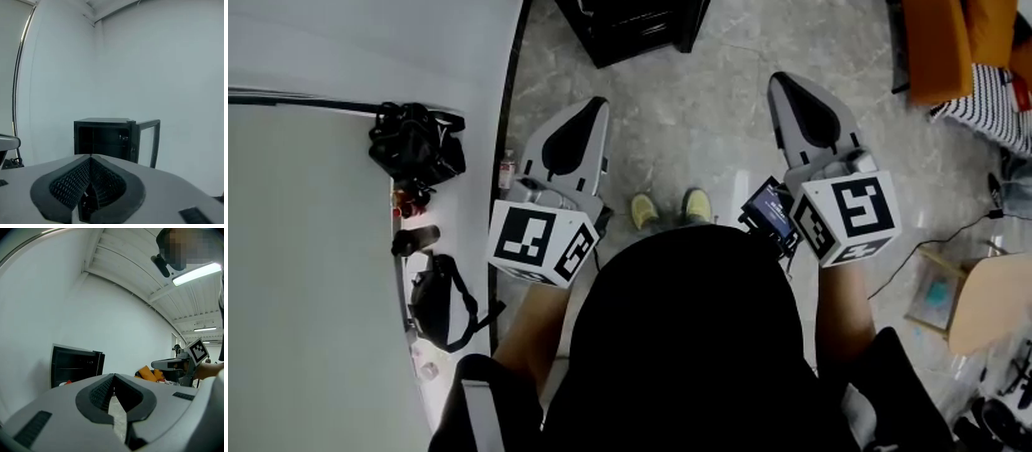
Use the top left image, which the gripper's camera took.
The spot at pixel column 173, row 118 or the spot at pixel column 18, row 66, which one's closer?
the spot at pixel column 18, row 66
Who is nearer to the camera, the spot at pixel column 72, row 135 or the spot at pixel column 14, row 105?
the spot at pixel column 14, row 105
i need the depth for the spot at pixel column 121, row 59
1196 millimeters
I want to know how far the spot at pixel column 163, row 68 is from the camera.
973 millimeters
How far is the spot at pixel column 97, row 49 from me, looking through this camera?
1343 millimeters
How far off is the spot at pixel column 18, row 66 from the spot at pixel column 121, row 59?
1217 millimeters
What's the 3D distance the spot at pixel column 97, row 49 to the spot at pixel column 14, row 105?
1412 millimeters
